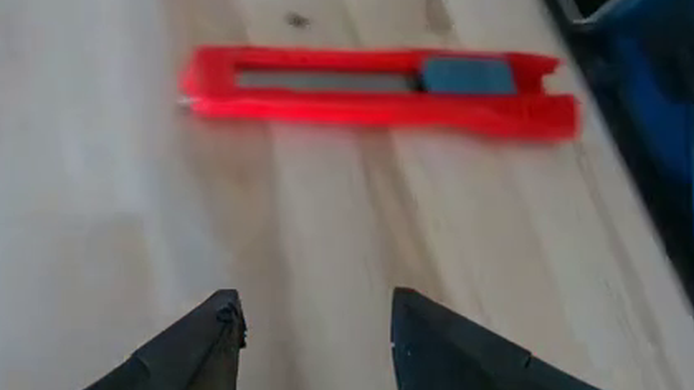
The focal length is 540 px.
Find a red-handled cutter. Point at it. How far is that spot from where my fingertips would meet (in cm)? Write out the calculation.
Where the fingertips would meet: at (322, 314), depth ≈ 11.0 cm
Red-handled cutter: at (470, 91), depth ≈ 18.7 cm
Forward = object depth − fingertip depth = 18.7 − 11.0 = 7.7 cm
Right of the fingertips ≈ 5.9 cm
Down from the fingertips ≈ -6.4 cm
Total distance = √(forward² + right² + down²) = √(7.7² + 5.9² + (-6.4)²) = 11.6 cm
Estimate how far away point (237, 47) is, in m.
0.177
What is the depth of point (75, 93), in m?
0.167
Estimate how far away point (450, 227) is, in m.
0.182
